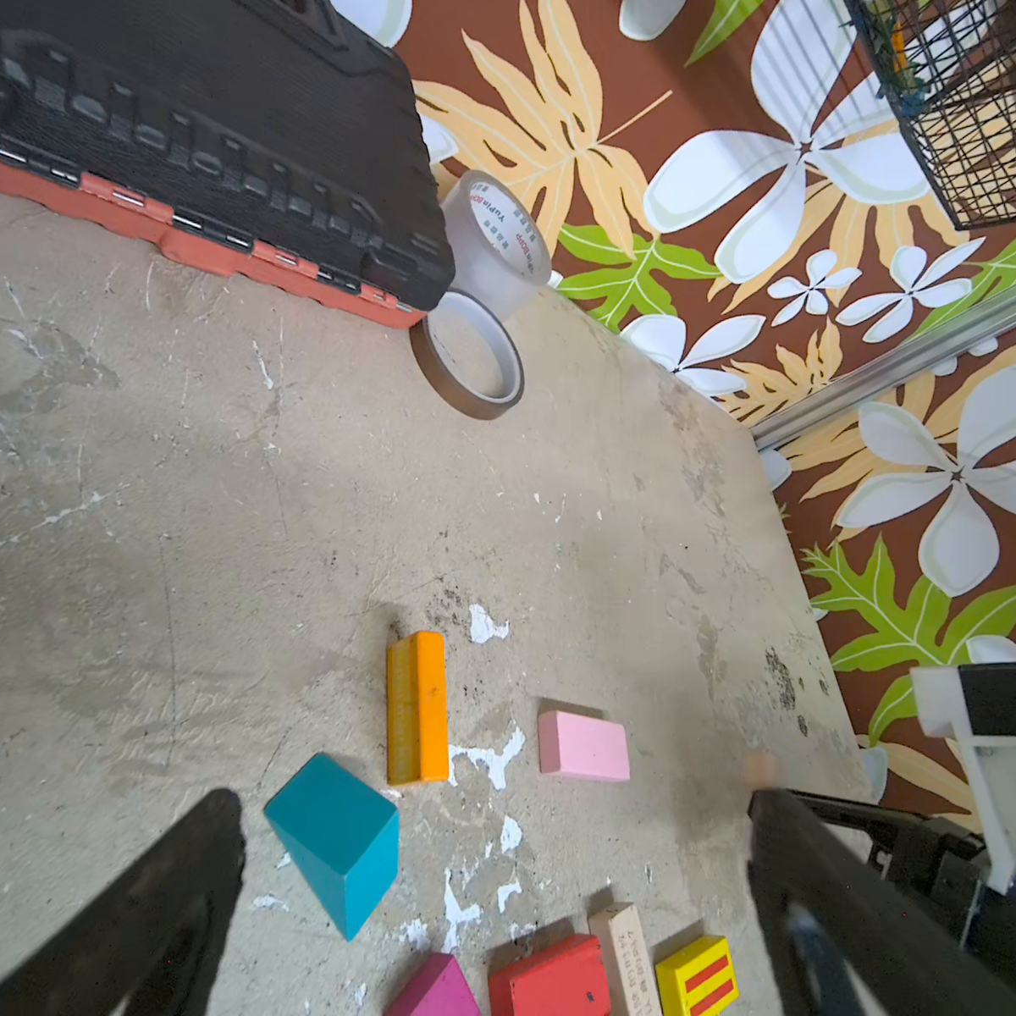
Could you tell me how long the teal block at pixel (334, 819) is in the real world?
Answer: ~5.6 cm.
Tell me the distance from the camera to the teal block at pixel (334, 819).
Answer: ~21.1 cm.
How much distance separates the camera from the plain yellow block at pixel (419, 707)?
Answer: ~24.3 cm.
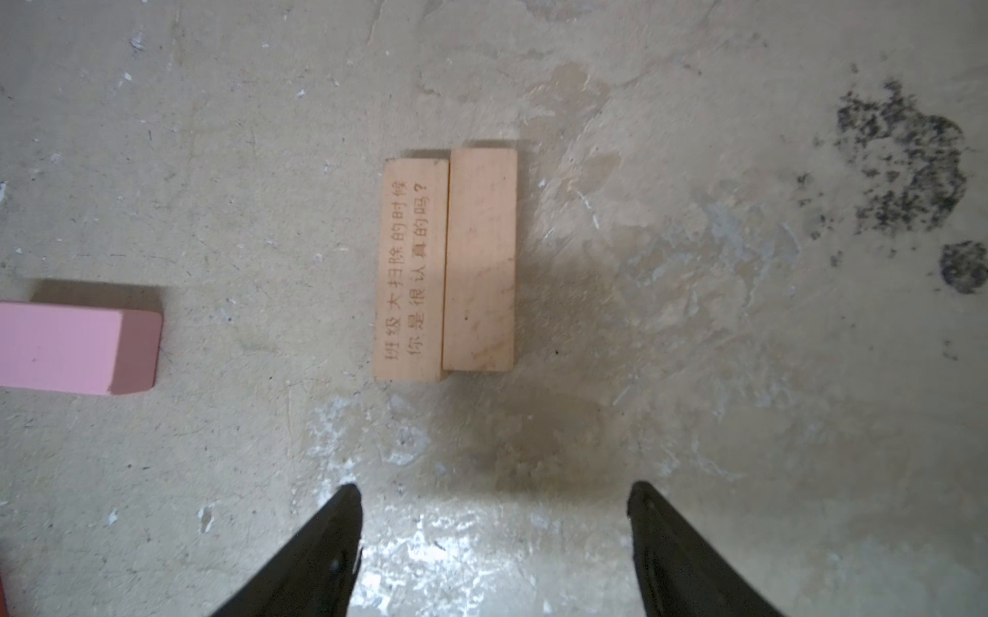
Could you tell me how long the plain tan plank at pixel (478, 339) is in the real world?
Answer: ~7.4 cm.
Tell me the distance from the camera to the plain tan plank at pixel (478, 339).
Answer: ~12.0 cm.
How much distance separates the camera from the pink block?
Answer: ~12.5 cm.
